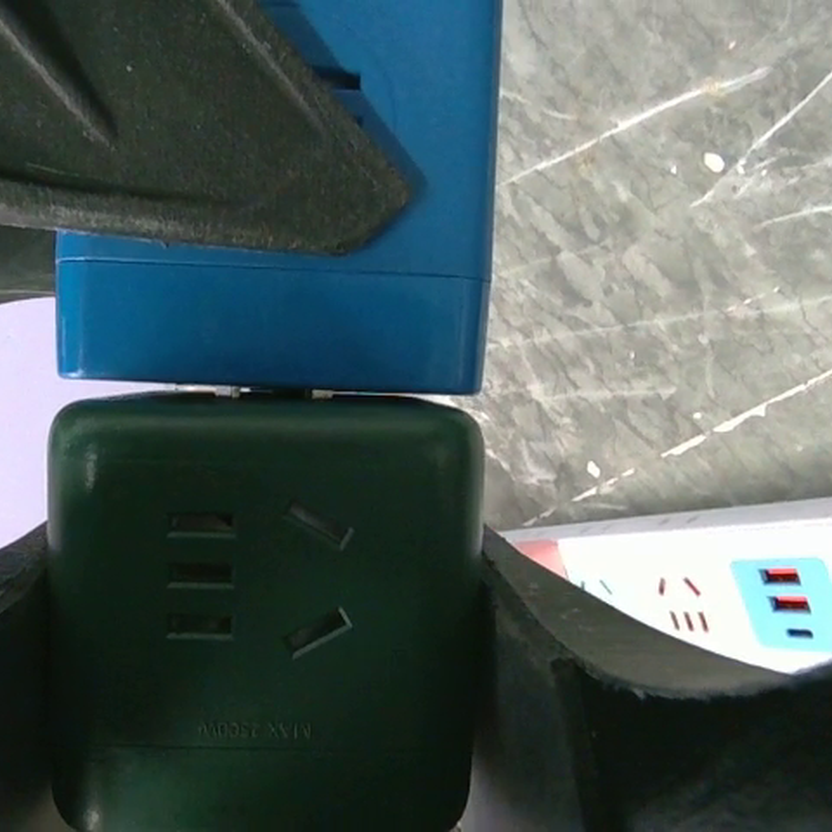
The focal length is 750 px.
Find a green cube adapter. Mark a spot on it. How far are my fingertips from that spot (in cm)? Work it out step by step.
Where the fingertips would meet: pixel (282, 508), depth ≈ 14.9 cm
Green cube adapter: pixel (267, 529), depth ≈ 9.3 cm
Forward = object depth - fingertip depth = 9.3 - 14.9 = -5.6 cm
Right of the fingertips ≈ 0.0 cm
Down from the fingertips ≈ -0.4 cm
Distance = √(forward² + right² + down²) = √((-5.6)² + 0.0² + (-0.4)²) = 5.6 cm
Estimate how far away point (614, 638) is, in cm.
7.9
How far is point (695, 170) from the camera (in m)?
0.275
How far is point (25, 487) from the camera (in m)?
0.689
